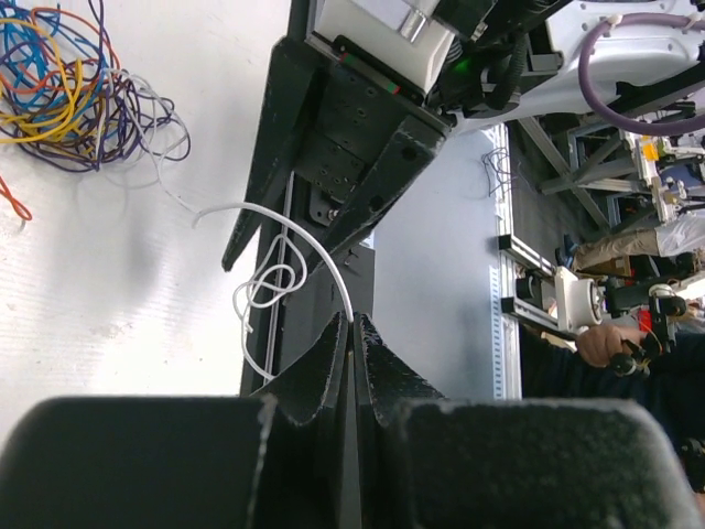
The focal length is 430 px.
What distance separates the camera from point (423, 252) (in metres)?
0.631

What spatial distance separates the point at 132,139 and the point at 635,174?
395.2 cm

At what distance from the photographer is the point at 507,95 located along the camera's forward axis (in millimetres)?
288

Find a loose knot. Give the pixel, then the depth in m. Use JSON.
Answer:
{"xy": [267, 287], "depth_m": 0.409}

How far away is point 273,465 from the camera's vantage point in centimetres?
3.4

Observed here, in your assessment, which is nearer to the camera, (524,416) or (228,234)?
(524,416)

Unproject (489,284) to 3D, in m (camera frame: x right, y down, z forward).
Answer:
(0.244, 0.024, 0.786)

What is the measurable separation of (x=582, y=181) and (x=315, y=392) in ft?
13.126

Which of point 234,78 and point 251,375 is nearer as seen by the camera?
point 251,375

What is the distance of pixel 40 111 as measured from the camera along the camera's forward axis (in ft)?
0.915

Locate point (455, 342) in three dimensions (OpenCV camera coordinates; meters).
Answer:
(0.153, 0.108, 0.662)

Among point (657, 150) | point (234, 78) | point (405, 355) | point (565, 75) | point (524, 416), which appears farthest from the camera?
point (657, 150)

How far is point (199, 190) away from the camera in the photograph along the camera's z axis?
0.372 metres

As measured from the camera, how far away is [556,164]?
3.629m

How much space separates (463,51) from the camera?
26.3 centimetres

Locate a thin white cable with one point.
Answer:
(289, 226)

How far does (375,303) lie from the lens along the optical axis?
1.727 ft

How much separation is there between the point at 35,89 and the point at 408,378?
328mm

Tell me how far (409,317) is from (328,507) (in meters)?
0.515
